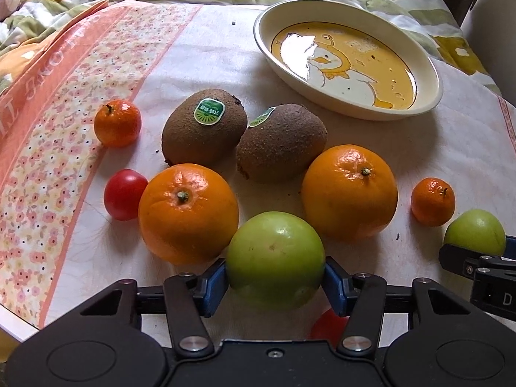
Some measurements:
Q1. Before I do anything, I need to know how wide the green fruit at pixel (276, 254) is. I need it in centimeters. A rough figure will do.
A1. 5 centimeters

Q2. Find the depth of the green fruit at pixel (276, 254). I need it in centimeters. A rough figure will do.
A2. 12 centimeters

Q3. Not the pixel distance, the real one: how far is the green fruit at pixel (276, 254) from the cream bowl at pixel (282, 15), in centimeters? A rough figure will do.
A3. 27 centimeters

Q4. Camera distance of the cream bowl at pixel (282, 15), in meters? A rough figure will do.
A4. 0.26 meters

